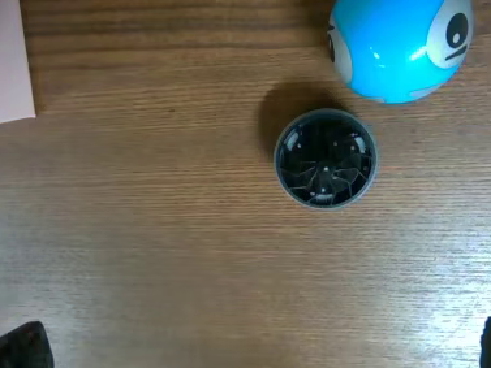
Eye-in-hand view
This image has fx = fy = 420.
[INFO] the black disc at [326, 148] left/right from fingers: right 1.4 inches
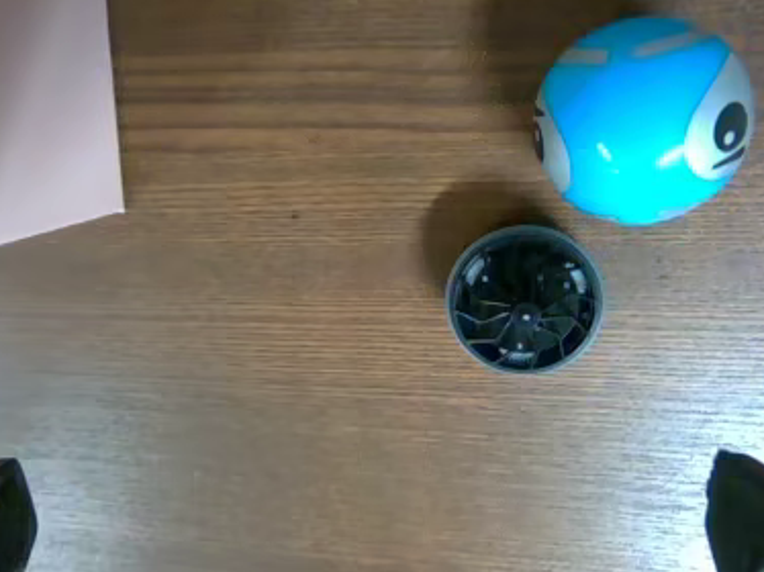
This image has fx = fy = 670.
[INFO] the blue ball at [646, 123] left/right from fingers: right 3.1 inches
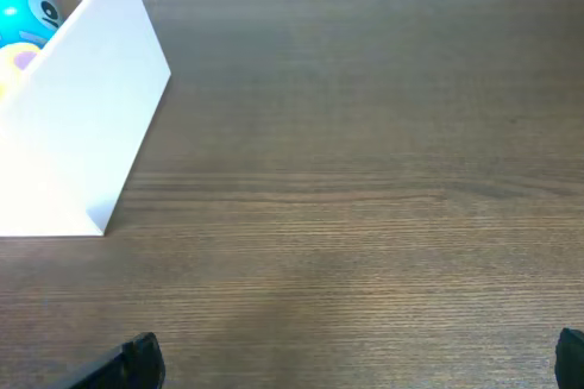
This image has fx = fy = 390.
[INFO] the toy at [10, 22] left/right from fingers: left 9.7 inches
